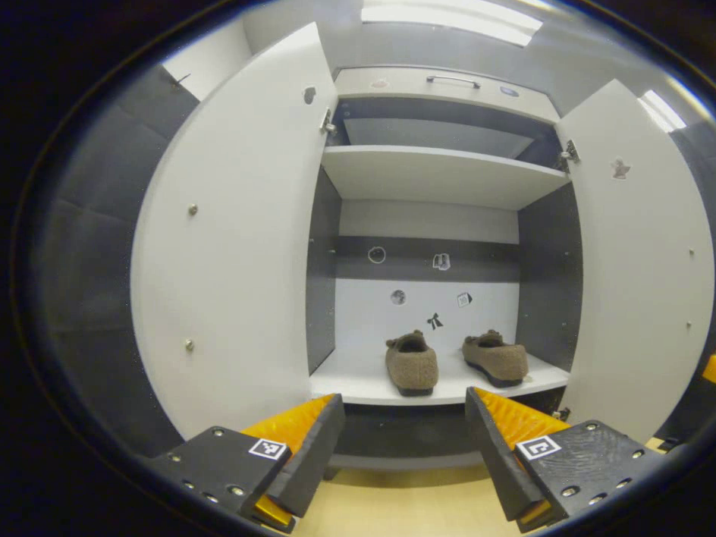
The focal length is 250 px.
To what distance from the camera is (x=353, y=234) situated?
2.209 ft

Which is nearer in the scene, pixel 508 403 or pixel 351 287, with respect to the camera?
pixel 508 403

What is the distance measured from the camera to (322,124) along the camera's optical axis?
1.269ft

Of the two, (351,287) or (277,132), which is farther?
(351,287)

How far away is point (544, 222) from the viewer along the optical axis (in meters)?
0.466

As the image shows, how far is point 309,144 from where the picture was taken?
35.8cm

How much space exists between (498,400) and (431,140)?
0.706 meters

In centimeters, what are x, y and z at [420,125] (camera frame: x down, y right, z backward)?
(-43.1, 14.6, -52.2)

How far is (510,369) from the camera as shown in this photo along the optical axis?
12.73 inches

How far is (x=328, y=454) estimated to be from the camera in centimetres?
9.6

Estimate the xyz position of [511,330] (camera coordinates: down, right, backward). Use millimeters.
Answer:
(210, 450, -593)

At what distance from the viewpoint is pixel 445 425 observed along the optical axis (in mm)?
476

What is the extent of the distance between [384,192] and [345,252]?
0.216 metres

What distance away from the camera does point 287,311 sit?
337 mm

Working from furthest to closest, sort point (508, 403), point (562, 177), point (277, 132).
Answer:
point (562, 177), point (277, 132), point (508, 403)

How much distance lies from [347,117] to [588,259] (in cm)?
67.4

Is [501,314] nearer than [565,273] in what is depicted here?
No

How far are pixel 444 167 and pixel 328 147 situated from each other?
24.4 cm

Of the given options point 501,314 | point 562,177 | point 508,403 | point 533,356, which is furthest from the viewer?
point 501,314

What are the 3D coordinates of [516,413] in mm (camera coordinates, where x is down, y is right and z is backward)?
(88, 79, -85)

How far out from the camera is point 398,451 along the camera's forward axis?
386 mm

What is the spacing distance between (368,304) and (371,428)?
15.20 inches

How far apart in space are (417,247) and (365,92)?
19.18 inches
